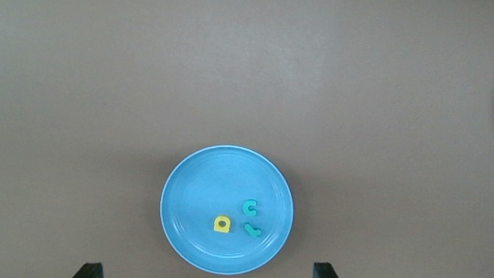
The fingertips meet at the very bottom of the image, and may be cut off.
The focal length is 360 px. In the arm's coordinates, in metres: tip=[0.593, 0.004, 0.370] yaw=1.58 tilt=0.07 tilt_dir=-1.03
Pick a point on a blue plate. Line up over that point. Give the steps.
Blue plate: pixel (197, 197)
Spot straight below the gripper: (239, 148)
Offset right in the image ~ -0.067 m
Offset up in the image ~ -0.079 m
Image right, in the arm's axes = (cos(yaw), sin(yaw)) = (cos(1.58), sin(1.58)) = (-0.009, 1.000)
Image up, in the arm's axes = (-sin(yaw), cos(yaw)) = (-1.000, -0.009)
Move = offset right * image right + offset up * image up = -0.067 * (-0.009, 1.000) + (-0.079) * (-1.000, -0.009) = (0.080, -0.066) m
Goal = tip + move = (0.593, 0.004) + (0.080, -0.066) = (0.673, -0.062) m
Length of the move = sqrt(0.080**2 + (-0.066)**2) = 0.104 m
Already lined up (within 0.02 m)? 0.104 >= 0.02, so no
